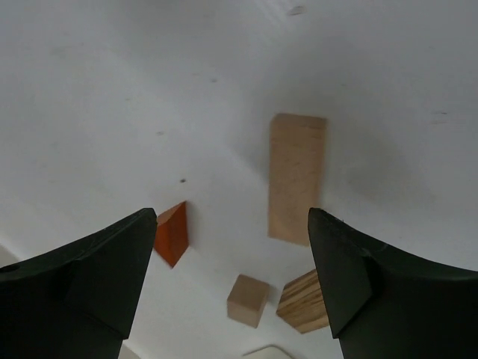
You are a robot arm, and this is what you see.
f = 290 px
[INFO] gripper opening for the small tan block at (249, 293) (centimeters): 3.2
[INFO] gripper opening for the plank at (297, 136) (centimeters): 3.0
[INFO] depth to the small tan block at (249, 293) (centimeters): 25.8
[INFO] the small tan block at (249, 293) to the plank at (297, 136) straight line (centimeters): 15.9
